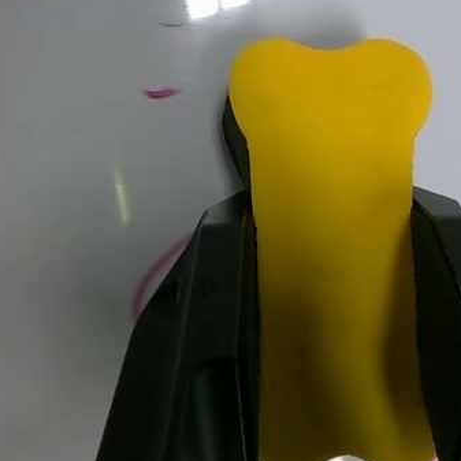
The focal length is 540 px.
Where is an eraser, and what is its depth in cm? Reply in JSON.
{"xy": [331, 244], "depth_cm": 8.2}
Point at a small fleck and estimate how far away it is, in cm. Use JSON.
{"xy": [159, 93], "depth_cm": 10.6}
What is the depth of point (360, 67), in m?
0.088
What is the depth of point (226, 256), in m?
0.074
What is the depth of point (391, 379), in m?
0.082
